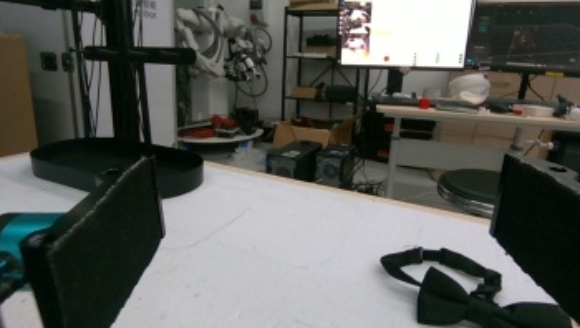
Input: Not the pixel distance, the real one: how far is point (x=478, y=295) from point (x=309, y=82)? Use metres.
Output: roughly 3.515 metres
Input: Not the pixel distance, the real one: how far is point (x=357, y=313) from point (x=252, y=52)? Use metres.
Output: roughly 3.306 metres
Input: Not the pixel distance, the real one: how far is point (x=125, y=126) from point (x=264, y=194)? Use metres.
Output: roughly 1.265 metres
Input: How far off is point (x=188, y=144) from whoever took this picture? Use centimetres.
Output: roughly 318.5 centimetres
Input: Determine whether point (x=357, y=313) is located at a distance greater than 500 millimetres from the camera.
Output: no
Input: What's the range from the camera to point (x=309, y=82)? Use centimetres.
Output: roughly 367.7 centimetres
